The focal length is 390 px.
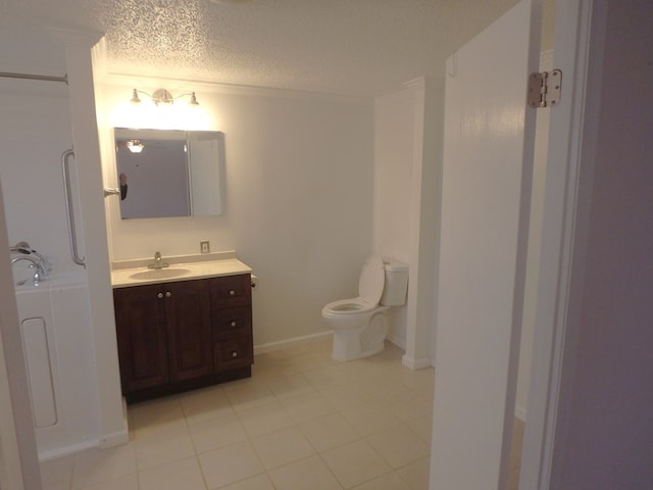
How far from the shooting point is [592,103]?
921 mm

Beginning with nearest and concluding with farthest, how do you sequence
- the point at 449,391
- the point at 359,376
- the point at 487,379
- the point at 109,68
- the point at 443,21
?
the point at 487,379
the point at 449,391
the point at 443,21
the point at 109,68
the point at 359,376

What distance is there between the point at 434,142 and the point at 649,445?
7.07 feet

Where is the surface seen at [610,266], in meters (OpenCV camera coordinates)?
(0.77, 0.06, 1.05)

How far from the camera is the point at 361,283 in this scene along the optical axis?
11.6 feet

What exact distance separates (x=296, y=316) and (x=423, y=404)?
4.51 feet

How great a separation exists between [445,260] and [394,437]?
137 centimetres

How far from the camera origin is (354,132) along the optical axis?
351 cm

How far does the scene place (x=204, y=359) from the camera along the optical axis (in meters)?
2.69

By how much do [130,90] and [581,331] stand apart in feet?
9.68

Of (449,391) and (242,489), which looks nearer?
(449,391)

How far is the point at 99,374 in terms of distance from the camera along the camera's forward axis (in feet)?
7.03

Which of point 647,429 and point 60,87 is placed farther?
point 60,87

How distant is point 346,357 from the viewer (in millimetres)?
3229

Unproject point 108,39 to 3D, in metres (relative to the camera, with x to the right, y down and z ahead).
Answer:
(-1.11, -1.05, 1.97)

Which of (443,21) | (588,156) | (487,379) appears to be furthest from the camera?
(443,21)

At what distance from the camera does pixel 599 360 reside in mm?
1093

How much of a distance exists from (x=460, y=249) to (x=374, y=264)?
7.02 feet

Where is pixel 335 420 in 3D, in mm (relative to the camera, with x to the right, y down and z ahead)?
(54, 1092, 2412)

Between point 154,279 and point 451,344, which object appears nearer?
point 451,344

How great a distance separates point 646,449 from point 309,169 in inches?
108

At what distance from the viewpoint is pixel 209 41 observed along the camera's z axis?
2008mm

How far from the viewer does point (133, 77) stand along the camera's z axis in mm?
2652
